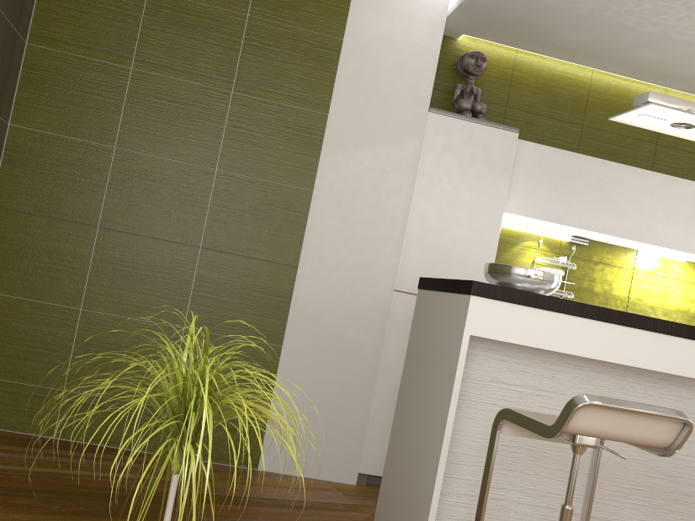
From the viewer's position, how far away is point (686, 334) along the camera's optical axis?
2874 mm

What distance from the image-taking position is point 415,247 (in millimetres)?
4073

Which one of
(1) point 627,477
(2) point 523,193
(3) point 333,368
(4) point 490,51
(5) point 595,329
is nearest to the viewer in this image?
(5) point 595,329

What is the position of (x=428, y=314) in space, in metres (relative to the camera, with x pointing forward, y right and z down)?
(3.14, 0.34, 0.23)

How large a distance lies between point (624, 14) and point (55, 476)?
11.5 feet

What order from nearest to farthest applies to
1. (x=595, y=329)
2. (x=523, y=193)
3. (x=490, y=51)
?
(x=595, y=329) < (x=523, y=193) < (x=490, y=51)

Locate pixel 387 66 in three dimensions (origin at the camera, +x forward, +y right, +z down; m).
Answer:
(4.05, 0.22, -1.05)

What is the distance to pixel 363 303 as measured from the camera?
401 cm

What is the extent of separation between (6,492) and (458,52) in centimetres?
345

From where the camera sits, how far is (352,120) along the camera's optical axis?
4.00 m

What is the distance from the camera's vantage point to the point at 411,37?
13.4 feet

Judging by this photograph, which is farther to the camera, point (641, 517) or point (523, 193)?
point (523, 193)

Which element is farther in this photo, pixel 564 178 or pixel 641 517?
pixel 564 178

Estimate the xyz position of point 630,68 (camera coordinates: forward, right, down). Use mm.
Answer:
(4580, 1714, -1163)

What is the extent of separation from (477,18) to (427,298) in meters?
1.90

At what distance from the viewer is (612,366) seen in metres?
3.05

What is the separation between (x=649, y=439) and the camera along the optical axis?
7.26 ft

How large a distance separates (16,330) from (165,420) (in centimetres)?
246

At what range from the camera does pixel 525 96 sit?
470cm

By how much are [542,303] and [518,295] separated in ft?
0.31

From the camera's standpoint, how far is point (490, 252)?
13.6 feet

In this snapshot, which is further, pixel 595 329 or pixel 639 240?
pixel 639 240

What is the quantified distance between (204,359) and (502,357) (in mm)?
1692
